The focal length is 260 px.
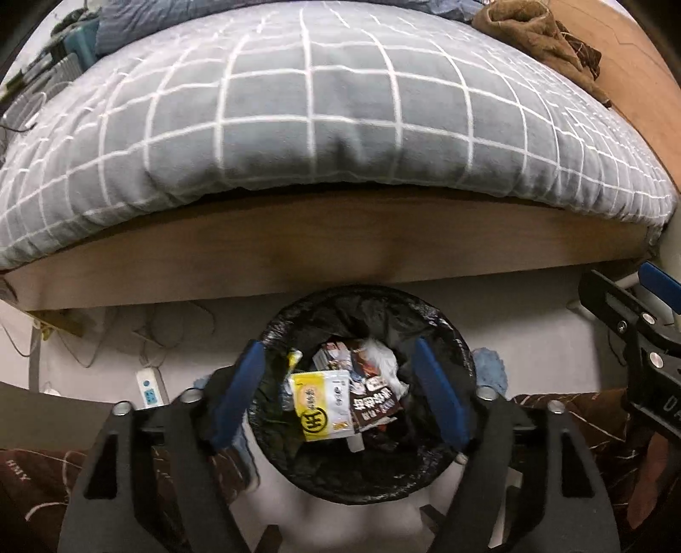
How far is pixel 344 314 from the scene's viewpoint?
1.198ft

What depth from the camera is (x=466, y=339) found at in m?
0.56

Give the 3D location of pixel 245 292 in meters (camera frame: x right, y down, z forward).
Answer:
(-0.120, 0.017, 0.324)

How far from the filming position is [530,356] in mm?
547

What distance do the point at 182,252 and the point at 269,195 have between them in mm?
110

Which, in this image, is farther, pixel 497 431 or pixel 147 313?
pixel 147 313

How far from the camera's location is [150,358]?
0.51 m

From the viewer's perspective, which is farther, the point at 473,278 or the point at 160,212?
the point at 473,278

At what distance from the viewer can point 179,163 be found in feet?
0.37

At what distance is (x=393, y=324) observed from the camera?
375mm

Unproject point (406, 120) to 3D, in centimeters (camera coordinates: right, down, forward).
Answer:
(3.8, -8.8, 12.2)

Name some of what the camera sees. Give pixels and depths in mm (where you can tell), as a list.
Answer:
- black-lined trash bin [443, 314]
- yellow packet [321, 402]: 364 mm

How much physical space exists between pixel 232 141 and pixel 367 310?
0.958 feet

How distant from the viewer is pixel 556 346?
0.56 metres

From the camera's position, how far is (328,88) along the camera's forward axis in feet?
0.38

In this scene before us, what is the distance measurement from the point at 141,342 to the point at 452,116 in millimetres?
748

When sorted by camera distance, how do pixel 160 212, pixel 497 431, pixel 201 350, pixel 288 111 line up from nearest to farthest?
pixel 497 431
pixel 288 111
pixel 160 212
pixel 201 350

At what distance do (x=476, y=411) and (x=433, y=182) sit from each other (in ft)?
0.44
